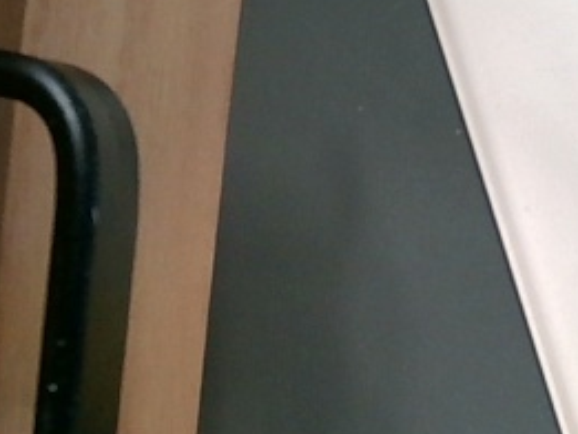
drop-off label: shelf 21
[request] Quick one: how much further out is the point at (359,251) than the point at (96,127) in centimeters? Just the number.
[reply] 27.0
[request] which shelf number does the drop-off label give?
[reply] shelf 21
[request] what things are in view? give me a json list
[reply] ["curved black handle", "brown wood-look surface", "dark grey panel", "pale pinkish-white surface"]
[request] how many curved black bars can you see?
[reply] one
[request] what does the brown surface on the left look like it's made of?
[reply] wood or wood-look laminate
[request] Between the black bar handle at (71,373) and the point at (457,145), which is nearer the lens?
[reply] black bar handle at (71,373)
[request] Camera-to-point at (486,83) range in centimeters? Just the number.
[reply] 36.5
